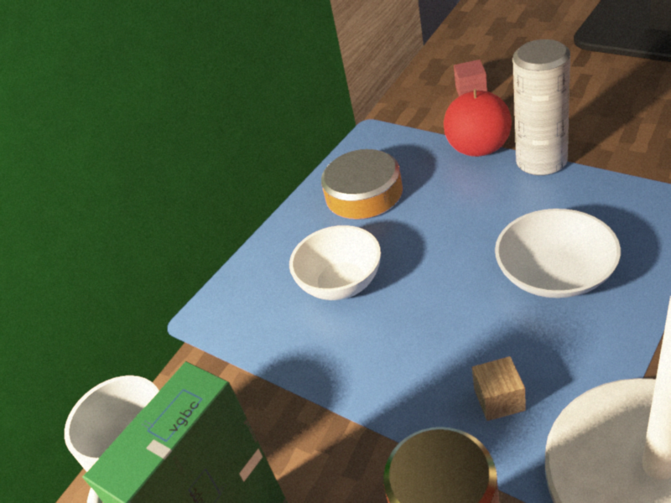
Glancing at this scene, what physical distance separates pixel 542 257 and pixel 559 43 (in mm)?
208

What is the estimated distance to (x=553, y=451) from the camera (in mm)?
546

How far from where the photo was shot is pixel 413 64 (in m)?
0.997

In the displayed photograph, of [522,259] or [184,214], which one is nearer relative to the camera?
[522,259]

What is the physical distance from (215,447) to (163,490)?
43mm

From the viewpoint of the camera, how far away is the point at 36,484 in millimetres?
1046

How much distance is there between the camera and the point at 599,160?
0.788 metres

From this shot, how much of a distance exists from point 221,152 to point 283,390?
0.667 m

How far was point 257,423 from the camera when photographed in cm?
63.1

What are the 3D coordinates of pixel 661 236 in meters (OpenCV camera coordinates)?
(0.303, -0.014, 0.694)

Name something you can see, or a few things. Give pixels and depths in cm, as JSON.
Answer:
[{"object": "can", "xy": [542, 106], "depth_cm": 72.3}, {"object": "cube", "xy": [470, 77], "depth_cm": 89.3}, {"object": "bowl", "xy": [335, 261], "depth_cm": 74.6}]

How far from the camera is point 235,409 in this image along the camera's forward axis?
0.463m

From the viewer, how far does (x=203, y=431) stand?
0.442 m

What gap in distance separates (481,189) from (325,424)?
0.317 metres

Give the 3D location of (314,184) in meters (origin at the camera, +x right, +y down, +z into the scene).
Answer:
(-0.023, -0.076, 0.850)

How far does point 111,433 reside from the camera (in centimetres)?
58.5

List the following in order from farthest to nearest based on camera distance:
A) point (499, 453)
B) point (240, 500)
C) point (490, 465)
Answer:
1. point (499, 453)
2. point (240, 500)
3. point (490, 465)

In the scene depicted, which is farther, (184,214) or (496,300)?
(184,214)
